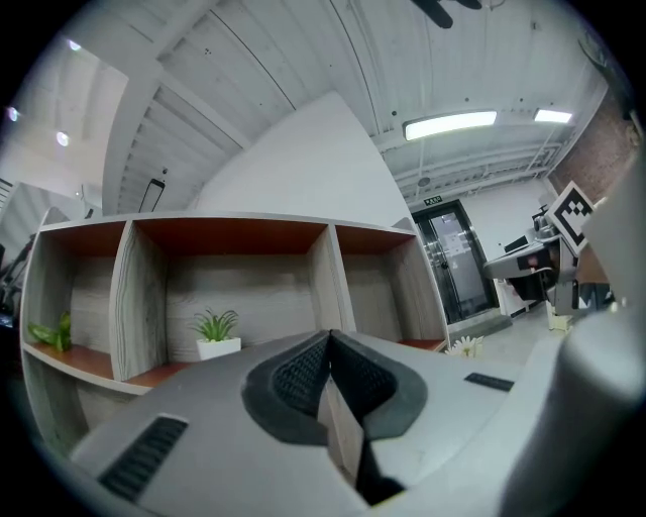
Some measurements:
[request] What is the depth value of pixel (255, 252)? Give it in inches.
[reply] 11.7 inches
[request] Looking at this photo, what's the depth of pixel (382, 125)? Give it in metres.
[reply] 1.344 metres
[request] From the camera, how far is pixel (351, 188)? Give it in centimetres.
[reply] 62.1 centimetres
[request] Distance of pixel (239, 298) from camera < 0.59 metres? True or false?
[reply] true
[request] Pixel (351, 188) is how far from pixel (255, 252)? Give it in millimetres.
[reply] 505 millimetres
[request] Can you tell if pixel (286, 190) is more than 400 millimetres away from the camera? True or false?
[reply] true
